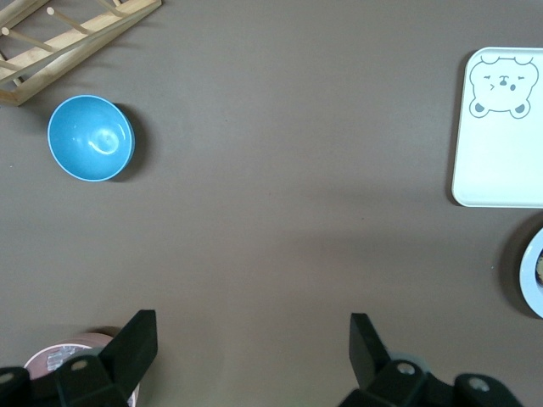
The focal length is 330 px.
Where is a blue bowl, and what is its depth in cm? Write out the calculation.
Location: (89, 133)
Endpoints: (61, 166), (118, 109)
Apparent span = sqrt((118 - 61)**2 + (166 - 109)**2) = 81 px
Physical span ~ 13.3 cm
Depth = focal length * physical span / apparent span = 330 * 13.3 / 81 = 54.2 cm
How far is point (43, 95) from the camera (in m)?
0.56
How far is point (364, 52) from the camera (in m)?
0.55
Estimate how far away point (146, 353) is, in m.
0.14
